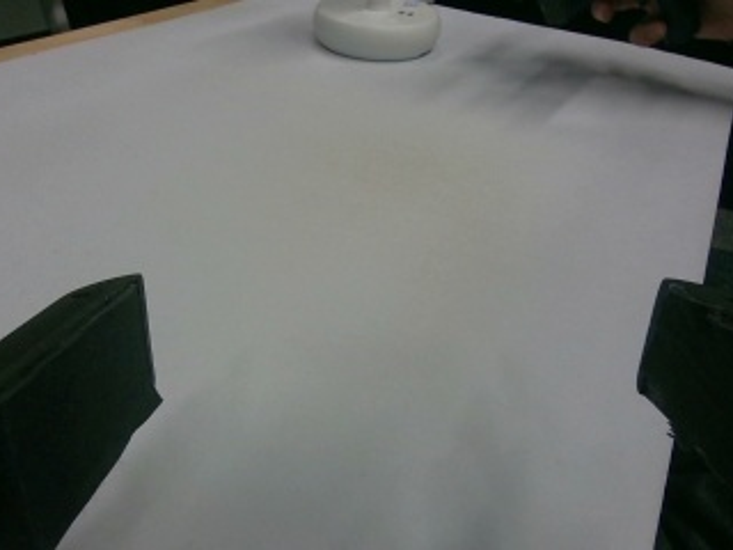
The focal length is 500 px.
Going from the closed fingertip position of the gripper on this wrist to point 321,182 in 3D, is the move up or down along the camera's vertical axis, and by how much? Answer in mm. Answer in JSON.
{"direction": "up", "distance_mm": 61}

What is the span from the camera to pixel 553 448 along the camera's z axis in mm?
172

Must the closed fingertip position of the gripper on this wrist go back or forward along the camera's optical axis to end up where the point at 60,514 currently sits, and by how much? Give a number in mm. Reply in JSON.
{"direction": "back", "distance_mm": 46}

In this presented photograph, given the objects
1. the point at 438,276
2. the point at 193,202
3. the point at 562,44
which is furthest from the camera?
the point at 562,44

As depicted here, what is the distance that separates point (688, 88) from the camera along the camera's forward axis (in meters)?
0.448

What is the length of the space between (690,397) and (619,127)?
348mm

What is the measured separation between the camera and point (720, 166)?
1.114ft

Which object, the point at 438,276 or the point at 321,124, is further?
the point at 321,124

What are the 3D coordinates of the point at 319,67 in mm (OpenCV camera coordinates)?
(-41, -178, 425)

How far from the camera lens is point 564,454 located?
0.559 ft

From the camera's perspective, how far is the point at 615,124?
0.376 m

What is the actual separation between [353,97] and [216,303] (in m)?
0.235

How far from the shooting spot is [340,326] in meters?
0.206

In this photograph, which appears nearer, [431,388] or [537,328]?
[431,388]

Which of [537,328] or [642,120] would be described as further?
[642,120]

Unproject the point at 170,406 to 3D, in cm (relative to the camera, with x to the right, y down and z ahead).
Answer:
(-6.9, 4.6, 17.2)

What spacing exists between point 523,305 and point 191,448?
0.148 meters

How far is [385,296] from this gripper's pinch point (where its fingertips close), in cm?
10.8

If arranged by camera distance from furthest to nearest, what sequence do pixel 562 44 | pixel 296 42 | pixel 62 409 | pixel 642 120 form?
1. pixel 562 44
2. pixel 296 42
3. pixel 642 120
4. pixel 62 409

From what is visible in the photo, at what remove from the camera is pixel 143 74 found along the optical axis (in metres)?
0.389

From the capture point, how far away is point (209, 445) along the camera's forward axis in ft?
0.534

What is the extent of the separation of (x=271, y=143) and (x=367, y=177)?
7.1cm

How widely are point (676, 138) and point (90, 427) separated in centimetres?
41.5

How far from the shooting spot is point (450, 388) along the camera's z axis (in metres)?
0.188

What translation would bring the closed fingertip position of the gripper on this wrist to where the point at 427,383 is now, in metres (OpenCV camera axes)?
(0.017, 0.033, 0.074)

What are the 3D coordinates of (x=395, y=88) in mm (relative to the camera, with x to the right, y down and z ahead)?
(23, -150, 401)

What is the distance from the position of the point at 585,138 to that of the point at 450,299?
0.206m
